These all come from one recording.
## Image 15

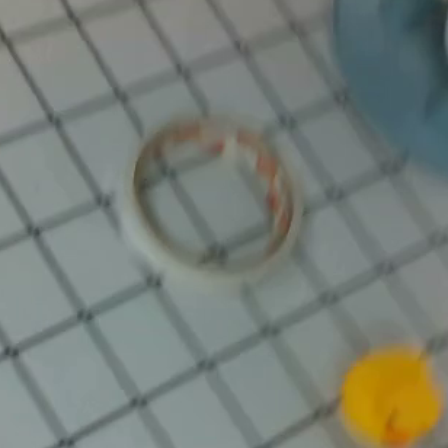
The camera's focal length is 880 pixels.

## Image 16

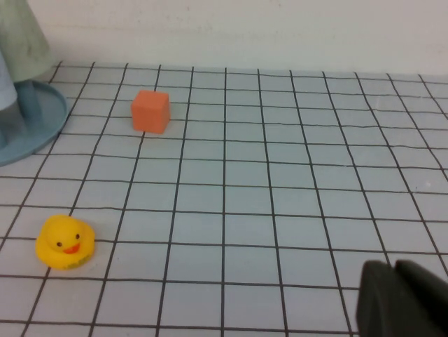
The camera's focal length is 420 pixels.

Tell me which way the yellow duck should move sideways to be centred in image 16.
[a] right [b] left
[a]

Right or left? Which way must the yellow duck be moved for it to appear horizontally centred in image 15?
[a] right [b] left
[b]

